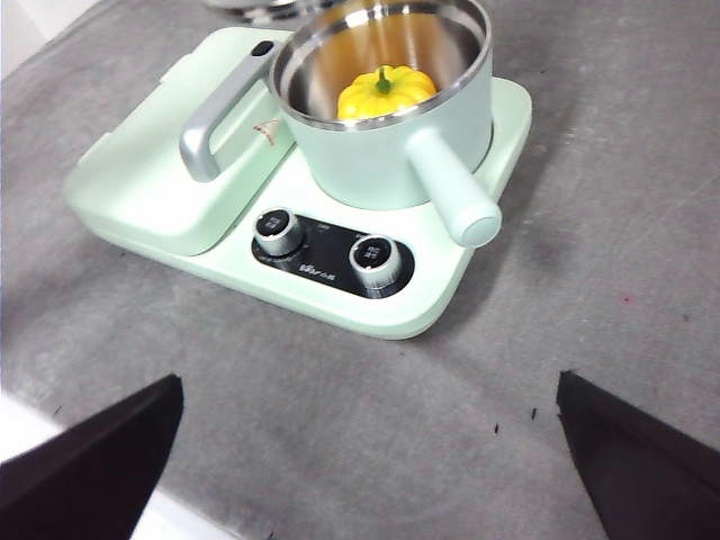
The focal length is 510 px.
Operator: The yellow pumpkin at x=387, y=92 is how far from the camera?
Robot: 38.4cm
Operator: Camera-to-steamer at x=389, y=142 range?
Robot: 32.9cm
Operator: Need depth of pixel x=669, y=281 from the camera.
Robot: 35.8cm
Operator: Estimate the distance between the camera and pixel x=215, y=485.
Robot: 34.9cm
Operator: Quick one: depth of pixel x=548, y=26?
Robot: 55.8cm
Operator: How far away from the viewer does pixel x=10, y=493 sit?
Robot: 7.4cm
